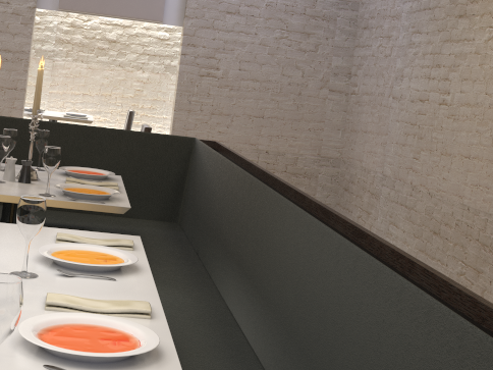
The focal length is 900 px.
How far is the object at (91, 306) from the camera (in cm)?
239.0
